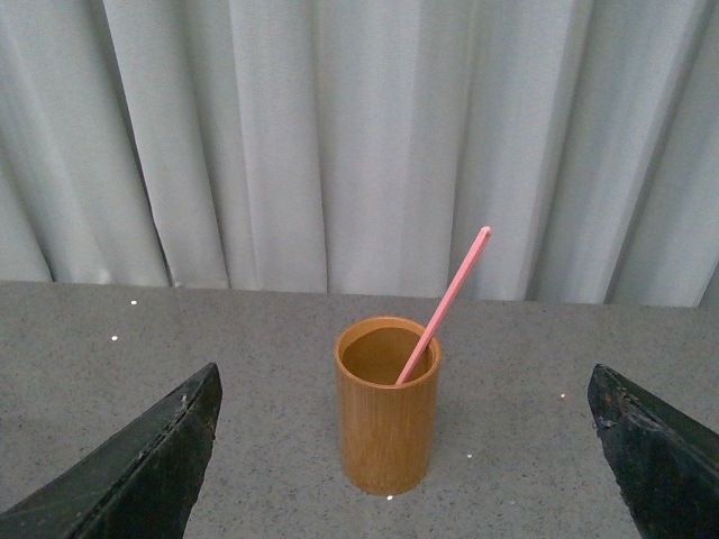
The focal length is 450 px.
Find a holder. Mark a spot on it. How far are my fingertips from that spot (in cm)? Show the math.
Where the fingertips would meet: at (394, 375), depth: about 10.0 cm
Holder: at (388, 420), depth: about 32.8 cm
Forward = object depth - fingertip depth = 32.8 - 10.0 = 22.8 cm
Right of the fingertips: about 1.3 cm
Down from the fingertips: about 8.4 cm
Straight-line distance = sqrt(forward^2 + right^2 + down^2) = sqrt(22.8^2 + 1.3^2 + 8.4^2) = 24.3 cm
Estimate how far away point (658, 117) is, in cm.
49.9
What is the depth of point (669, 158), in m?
0.56
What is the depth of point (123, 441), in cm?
7.3
